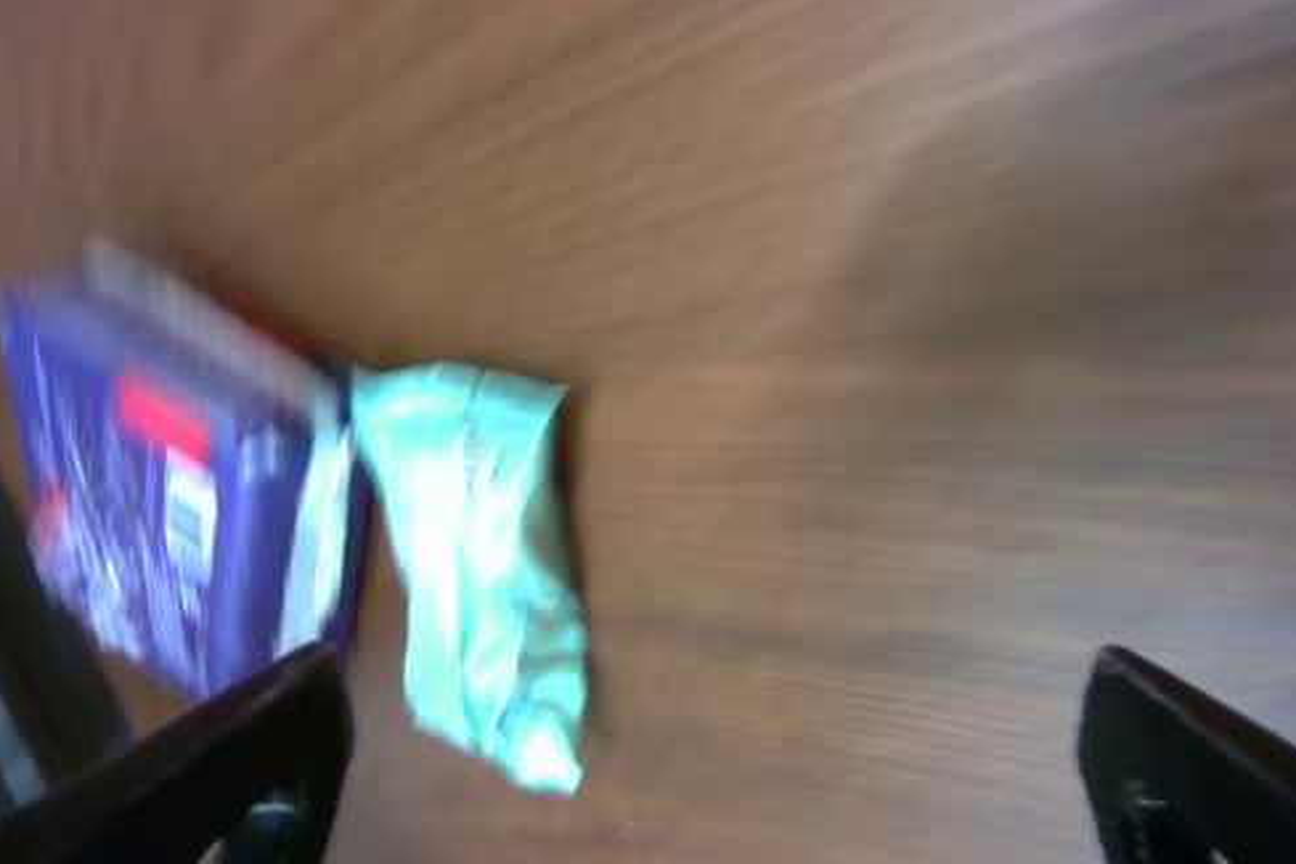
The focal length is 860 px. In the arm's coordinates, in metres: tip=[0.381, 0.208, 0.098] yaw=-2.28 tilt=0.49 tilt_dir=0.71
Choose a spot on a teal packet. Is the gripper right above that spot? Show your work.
Teal packet: pixel (457, 422)
Where the gripper would land: (947, 394)
Gap right in the picture ≈ -0.120 m
Gap up in the picture ≈ -0.023 m
Picture right, in the arm's axes = (cos(yaw), sin(yaw)) = (cos(-2.28), sin(-2.28)) = (-0.651, -0.759)
Picture up, in the arm's axes = (-sin(yaw), cos(yaw)) = (0.759, -0.651)
Move = gap right × picture right + gap up × picture up = -0.120 × (-0.651, -0.759) + (-0.023) × (0.759, -0.651) = (0.061, 0.106) m
Target = tip + move = (0.381, 0.208) + (0.061, 0.106) = (0.442, 0.314) m
Length of the move = √(0.061² + 0.106²) = 0.122 m
Lined up (within 0.02 m)? 0.122 ≥ 0.02, so no
